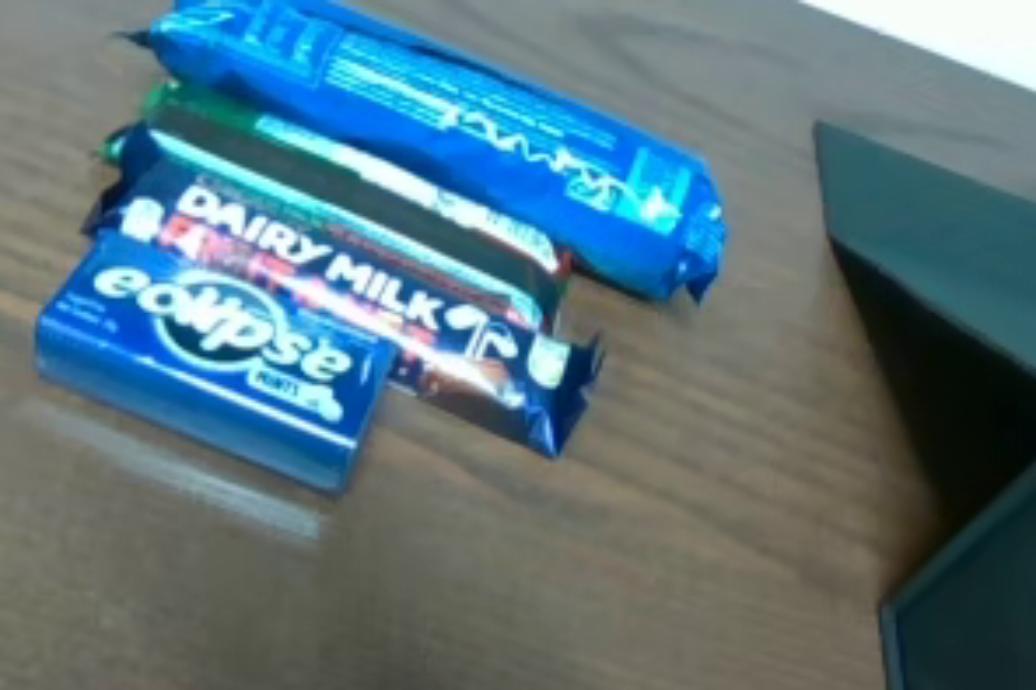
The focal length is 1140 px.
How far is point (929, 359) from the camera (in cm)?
38.6
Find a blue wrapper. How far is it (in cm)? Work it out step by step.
Position in the image: (316, 61)
Edge pixels: (416, 174), (472, 57)
Size in the image = sqrt((472 - 416)^2 + (174 - 57)^2) = 130 px
True size: about 4.0 cm
Depth = focal length * true size / size in the image = 1140 * 4.0 / 130 = 35.1 cm
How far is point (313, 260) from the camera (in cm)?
29.8
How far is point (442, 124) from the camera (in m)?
0.324
